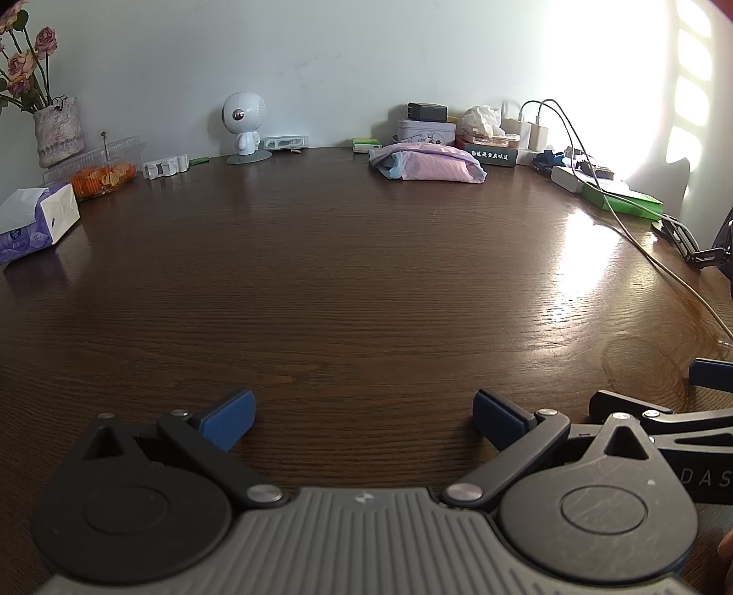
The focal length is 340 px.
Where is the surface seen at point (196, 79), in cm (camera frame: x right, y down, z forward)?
(-34.5, -47.0, 52.0)

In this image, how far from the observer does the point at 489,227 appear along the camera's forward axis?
1.052ft

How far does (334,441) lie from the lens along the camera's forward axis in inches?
5.63

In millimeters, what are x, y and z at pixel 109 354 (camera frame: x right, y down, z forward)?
(-169, 30, 179)

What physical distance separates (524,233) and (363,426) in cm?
26.6

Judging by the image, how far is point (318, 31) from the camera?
484 mm

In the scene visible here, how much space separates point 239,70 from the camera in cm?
52.2

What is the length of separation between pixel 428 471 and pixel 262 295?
15.8cm

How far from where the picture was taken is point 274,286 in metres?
0.237

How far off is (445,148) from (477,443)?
1.398ft

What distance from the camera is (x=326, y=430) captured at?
0.148 metres

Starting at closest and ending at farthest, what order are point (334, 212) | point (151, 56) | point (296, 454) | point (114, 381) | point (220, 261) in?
point (296, 454), point (114, 381), point (220, 261), point (334, 212), point (151, 56)

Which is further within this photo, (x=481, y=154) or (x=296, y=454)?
(x=481, y=154)

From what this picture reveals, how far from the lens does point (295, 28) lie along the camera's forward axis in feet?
1.564

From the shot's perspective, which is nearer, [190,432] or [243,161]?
[190,432]

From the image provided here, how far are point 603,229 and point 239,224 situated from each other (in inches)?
16.80

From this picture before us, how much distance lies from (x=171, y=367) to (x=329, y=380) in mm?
95

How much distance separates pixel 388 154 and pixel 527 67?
0.411 m

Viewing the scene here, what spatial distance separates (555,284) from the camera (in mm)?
242

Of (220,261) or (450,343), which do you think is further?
(220,261)

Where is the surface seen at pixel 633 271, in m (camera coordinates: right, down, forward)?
(0.271, -0.038, 0.266)

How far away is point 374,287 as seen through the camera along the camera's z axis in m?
0.235

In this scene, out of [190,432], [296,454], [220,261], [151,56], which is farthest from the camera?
[151,56]
